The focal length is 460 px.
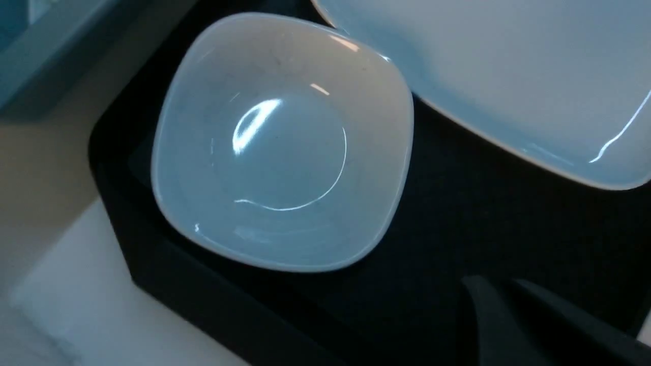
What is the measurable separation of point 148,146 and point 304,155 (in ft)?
0.28

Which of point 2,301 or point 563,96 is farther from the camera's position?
point 563,96

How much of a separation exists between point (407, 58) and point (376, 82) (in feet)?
0.11

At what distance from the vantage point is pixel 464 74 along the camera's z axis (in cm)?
27.3

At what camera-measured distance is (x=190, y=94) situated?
234 mm

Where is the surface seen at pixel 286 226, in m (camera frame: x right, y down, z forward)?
(-0.022, 0.021, 0.248)

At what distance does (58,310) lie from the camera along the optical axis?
0.778 ft

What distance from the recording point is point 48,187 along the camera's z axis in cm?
24.1

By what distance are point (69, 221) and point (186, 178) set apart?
0.220 ft

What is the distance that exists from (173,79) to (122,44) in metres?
0.05

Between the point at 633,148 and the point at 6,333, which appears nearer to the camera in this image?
the point at 6,333

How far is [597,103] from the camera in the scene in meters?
0.28

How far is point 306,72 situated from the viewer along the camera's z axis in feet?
0.85

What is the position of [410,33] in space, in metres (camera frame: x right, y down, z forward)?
(0.049, -0.092, 0.272)

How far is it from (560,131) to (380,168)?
0.12 metres

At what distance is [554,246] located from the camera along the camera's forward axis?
0.27 meters

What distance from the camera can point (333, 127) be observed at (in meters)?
0.26

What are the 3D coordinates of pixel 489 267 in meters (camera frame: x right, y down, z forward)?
(0.092, 0.045, 0.261)

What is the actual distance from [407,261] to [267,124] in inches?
4.29

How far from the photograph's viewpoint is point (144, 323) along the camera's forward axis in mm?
240
